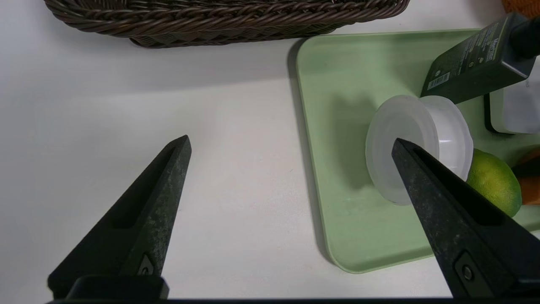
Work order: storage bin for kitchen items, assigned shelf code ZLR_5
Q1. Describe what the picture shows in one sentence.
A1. An open black gripper is above a white surface with a dark brown woven basket and a light green tray holding a translucent white container, a dark package with a black cap, a green round fruit and other items.

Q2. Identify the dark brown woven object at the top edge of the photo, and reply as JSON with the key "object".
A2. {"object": "basket"}

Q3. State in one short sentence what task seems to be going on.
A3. The gripper seems to be reaching for a translucent white container on a green tray.

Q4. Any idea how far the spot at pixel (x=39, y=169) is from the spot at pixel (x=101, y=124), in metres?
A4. 0.069 metres

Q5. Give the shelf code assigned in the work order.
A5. ZLR_5

